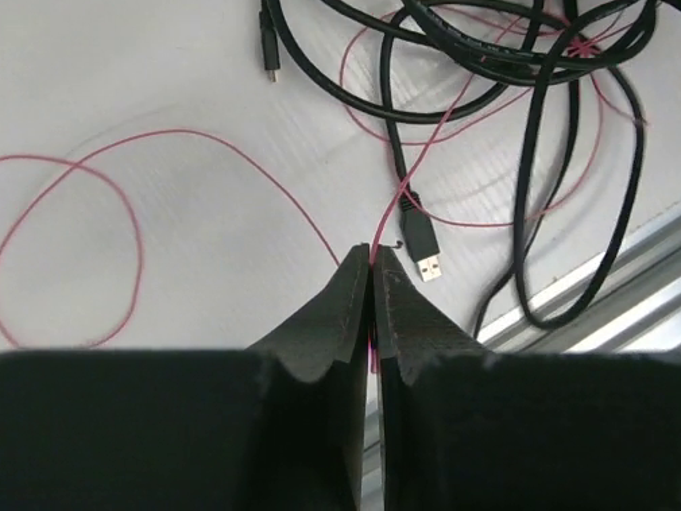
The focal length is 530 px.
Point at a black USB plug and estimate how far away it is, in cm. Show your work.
Pixel: (417, 227)
Opposite edges: (409, 199), (431, 280)
Apparent size = √((431 - 409)² + (280 - 199)²) = 84 px
Actual size ≈ 4.8 cm
Distance = focal length · actual size / apparent size = 530 · 4.8 / 84 = 30.3 cm
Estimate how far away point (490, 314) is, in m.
0.303
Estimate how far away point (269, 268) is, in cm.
28.7
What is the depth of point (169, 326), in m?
0.289
